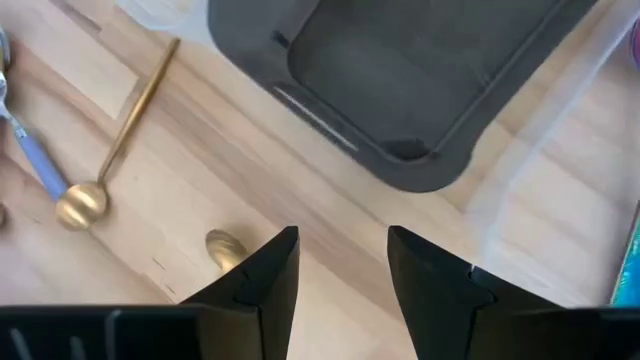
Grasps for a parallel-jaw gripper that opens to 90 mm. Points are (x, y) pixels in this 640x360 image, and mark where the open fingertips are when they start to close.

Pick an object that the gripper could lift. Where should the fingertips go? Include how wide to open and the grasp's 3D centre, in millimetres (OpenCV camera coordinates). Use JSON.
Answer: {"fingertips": [[80, 171], [93, 239]], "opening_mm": 59, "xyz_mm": [-196, 20, 273]}

